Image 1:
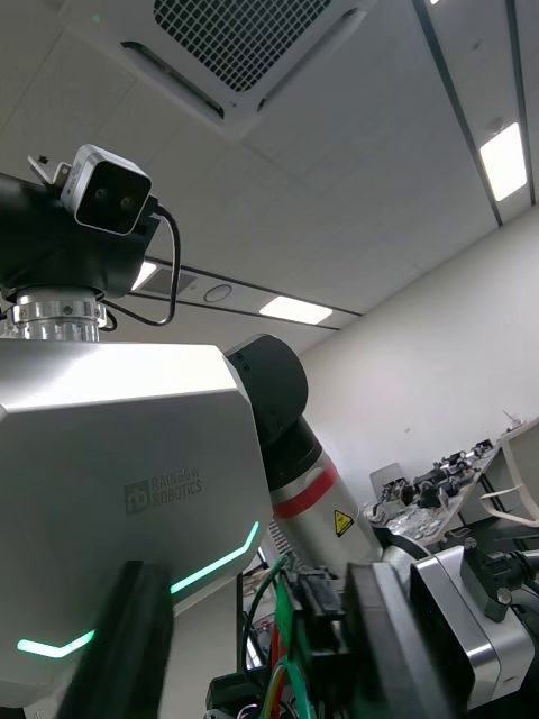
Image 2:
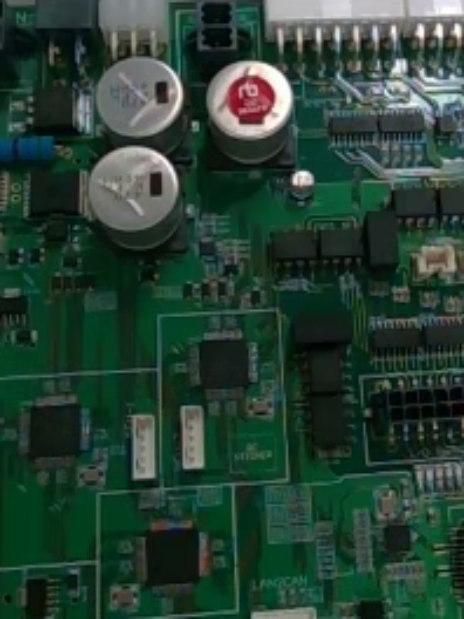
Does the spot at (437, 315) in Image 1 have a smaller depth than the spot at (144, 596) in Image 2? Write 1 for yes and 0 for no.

0

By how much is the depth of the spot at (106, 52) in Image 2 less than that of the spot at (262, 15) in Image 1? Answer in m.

1.41 m

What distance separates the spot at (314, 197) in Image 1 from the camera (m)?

2.95 m

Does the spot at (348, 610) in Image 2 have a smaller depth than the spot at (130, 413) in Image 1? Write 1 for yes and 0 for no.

1

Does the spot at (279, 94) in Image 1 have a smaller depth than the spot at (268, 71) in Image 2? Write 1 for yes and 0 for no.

0

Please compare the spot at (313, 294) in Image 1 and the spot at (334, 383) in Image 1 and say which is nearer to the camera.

the spot at (313, 294) in Image 1

